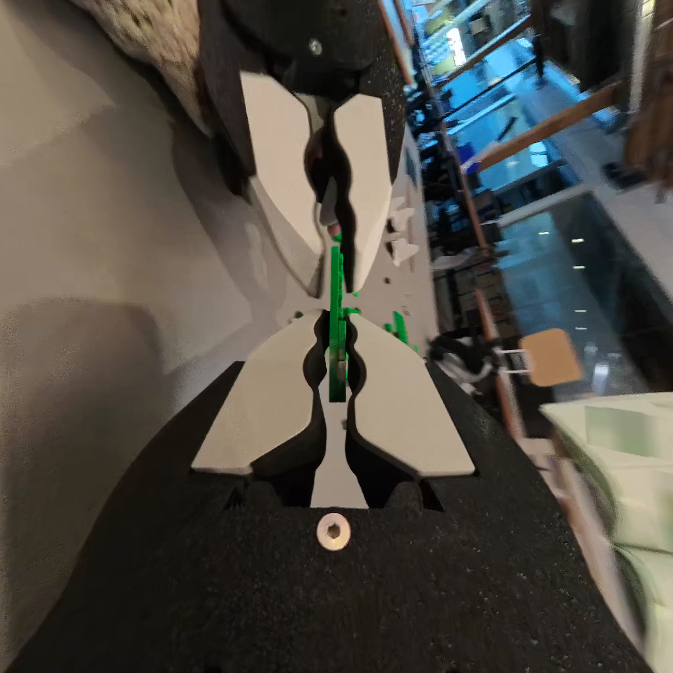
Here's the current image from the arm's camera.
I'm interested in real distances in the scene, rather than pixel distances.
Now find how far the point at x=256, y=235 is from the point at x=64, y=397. I get 15.6 centimetres.
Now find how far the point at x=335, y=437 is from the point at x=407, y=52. I get 341.0 centimetres.
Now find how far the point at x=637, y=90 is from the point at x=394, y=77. I get 547.5 centimetres.
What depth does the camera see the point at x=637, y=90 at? I'd estimate 331.3 centimetres.
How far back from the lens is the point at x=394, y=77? Roughly 13.8 centimetres from the viewpoint.
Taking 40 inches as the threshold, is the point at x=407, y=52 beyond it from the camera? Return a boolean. True
